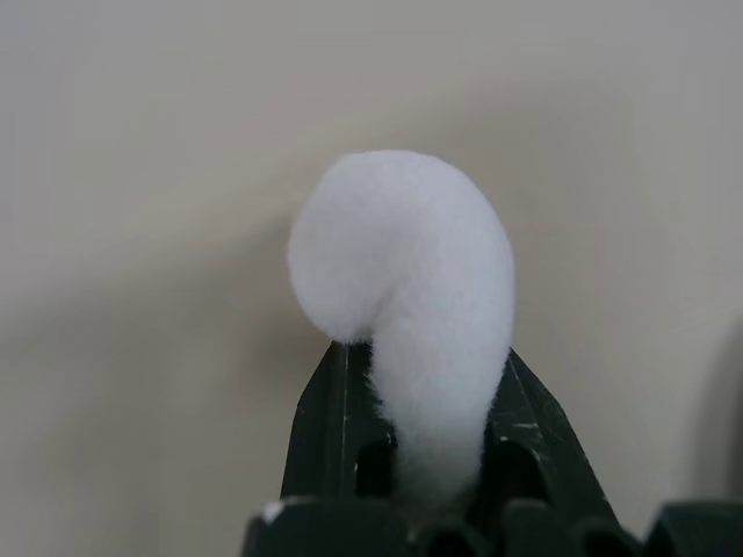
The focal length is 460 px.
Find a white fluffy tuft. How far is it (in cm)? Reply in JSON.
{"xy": [401, 258], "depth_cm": 6.5}
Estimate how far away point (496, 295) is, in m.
0.066
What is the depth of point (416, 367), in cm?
6.3
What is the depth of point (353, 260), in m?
0.070
